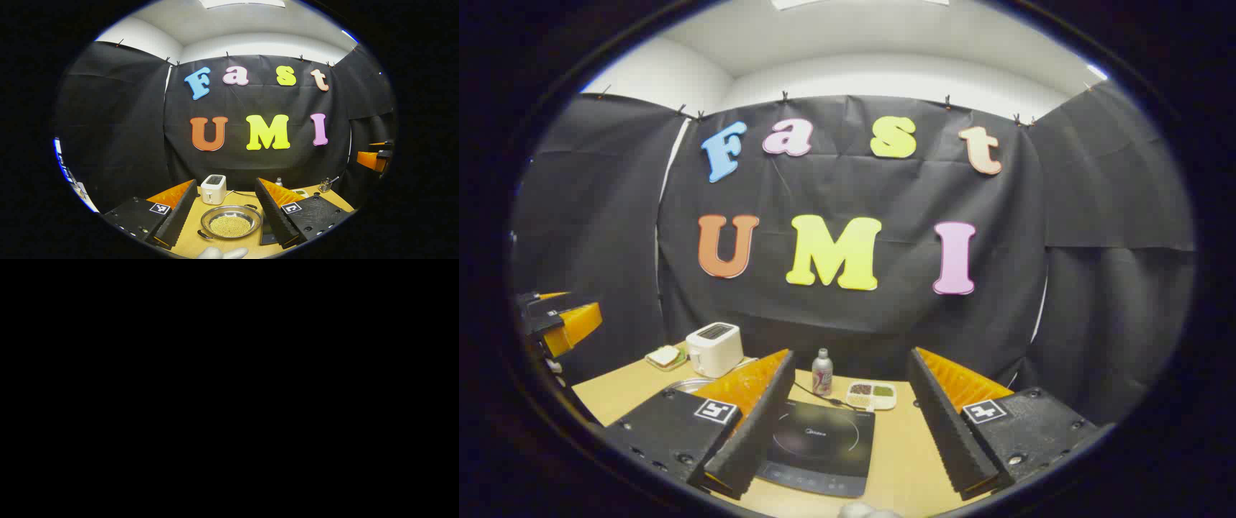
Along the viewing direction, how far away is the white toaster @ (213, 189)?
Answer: Approx. 0.524 m
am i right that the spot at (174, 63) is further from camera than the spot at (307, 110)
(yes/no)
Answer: Yes
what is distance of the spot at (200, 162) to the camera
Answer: Approx. 0.856 m
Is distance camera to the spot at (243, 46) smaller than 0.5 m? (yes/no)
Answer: No
